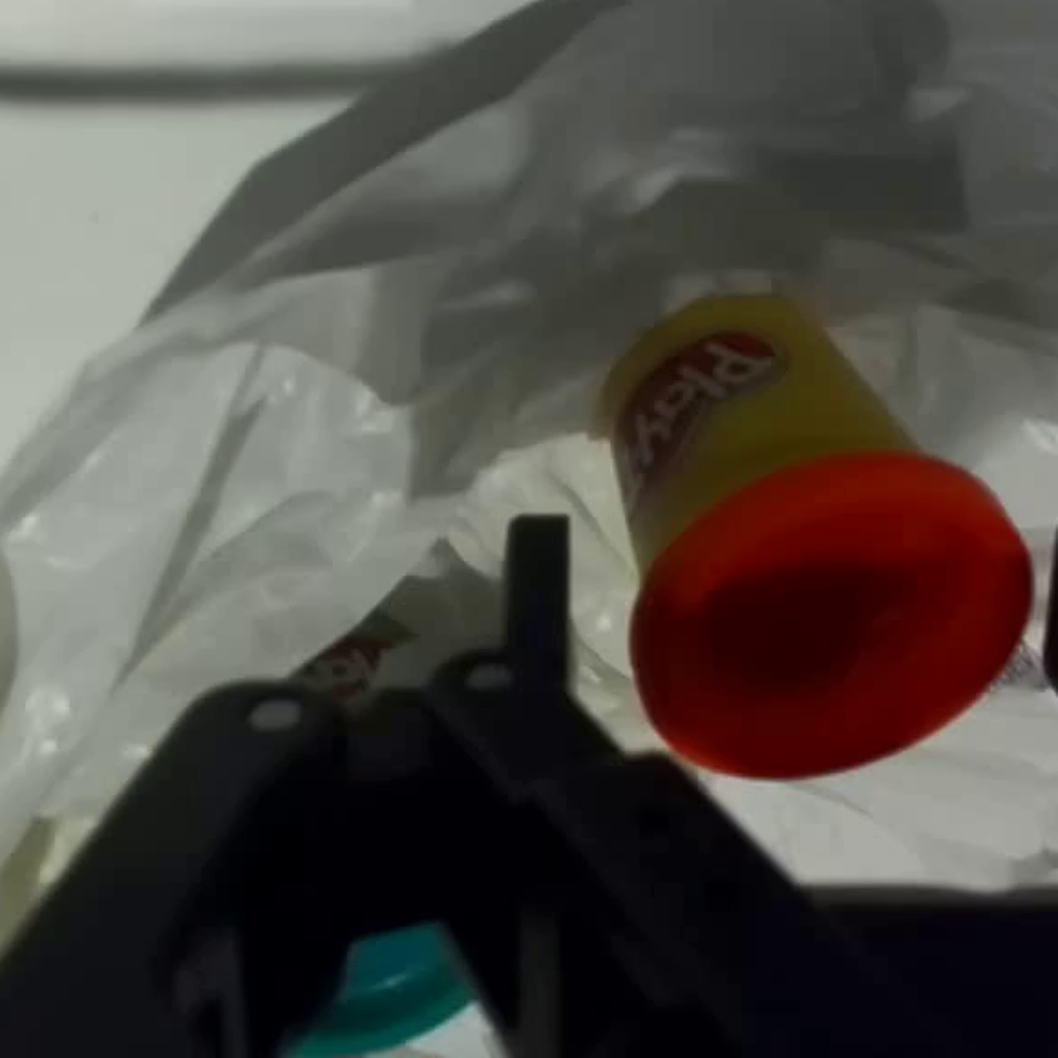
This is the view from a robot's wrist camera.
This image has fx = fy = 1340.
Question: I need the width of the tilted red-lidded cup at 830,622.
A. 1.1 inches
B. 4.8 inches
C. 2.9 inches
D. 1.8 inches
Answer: D

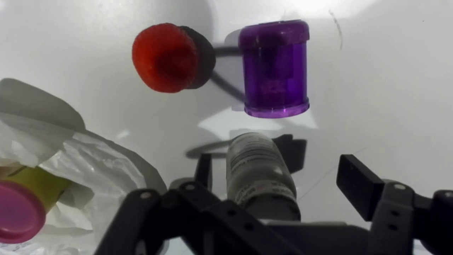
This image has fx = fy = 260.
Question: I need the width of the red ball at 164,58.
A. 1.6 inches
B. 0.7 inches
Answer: A

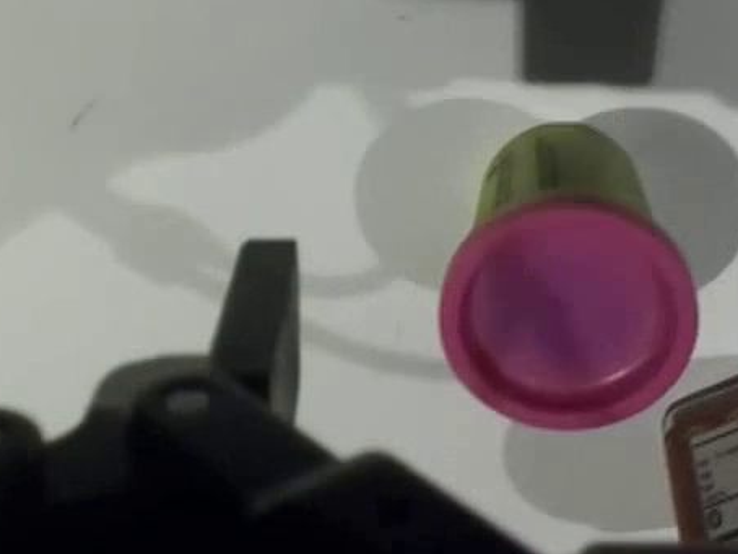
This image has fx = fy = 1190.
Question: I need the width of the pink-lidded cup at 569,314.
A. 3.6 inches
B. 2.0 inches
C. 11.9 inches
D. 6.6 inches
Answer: B

